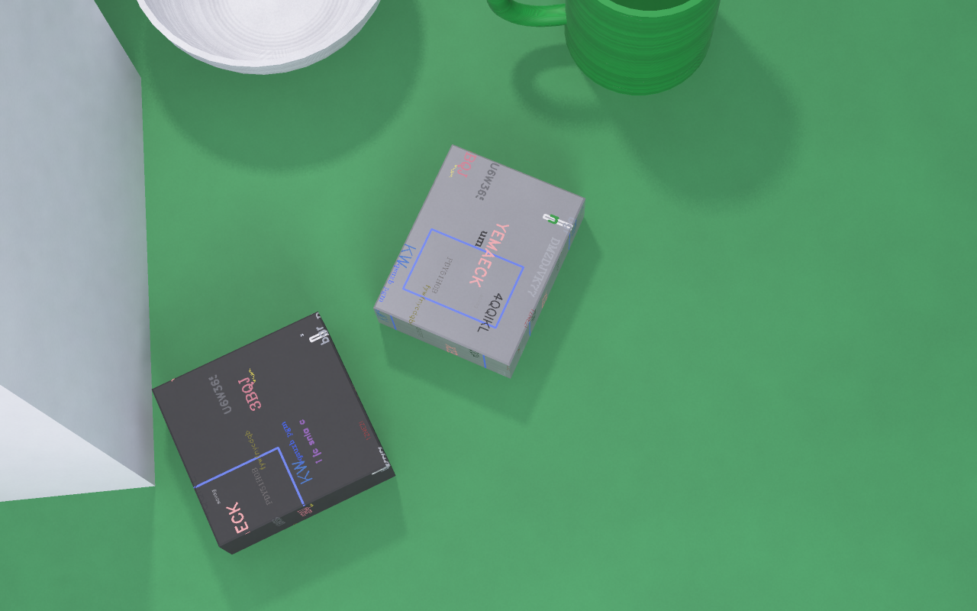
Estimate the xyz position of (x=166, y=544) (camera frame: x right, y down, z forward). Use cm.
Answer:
(-14.3, 10.6, 67.3)

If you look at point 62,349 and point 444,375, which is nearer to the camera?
point 62,349

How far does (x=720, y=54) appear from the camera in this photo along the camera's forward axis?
2.389ft

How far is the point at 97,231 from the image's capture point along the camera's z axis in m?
0.625

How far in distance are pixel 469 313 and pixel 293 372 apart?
0.081 meters

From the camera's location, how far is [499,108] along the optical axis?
0.725 m

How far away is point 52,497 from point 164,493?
0.166ft

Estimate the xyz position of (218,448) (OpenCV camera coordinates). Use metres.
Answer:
(-0.116, 0.062, 0.654)

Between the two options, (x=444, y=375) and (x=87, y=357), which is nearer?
(x=87, y=357)

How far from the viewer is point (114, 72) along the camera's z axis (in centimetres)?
68.2

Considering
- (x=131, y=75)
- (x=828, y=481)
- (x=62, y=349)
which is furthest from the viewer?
(x=131, y=75)

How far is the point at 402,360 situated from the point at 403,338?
0.034 ft

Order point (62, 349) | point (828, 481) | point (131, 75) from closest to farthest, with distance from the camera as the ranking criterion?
1. point (62, 349)
2. point (828, 481)
3. point (131, 75)

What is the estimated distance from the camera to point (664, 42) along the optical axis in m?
0.671

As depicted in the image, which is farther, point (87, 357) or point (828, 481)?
point (828, 481)

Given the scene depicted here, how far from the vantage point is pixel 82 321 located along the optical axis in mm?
589

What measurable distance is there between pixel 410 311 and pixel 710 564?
0.172m

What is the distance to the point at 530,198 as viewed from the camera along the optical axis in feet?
2.244

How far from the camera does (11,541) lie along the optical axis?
0.676 meters

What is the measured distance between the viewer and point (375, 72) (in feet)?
2.402

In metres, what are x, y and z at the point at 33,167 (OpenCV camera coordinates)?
(-0.164, -0.050, 0.547)

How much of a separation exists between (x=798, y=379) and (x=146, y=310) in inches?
11.77

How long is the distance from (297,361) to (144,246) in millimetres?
103
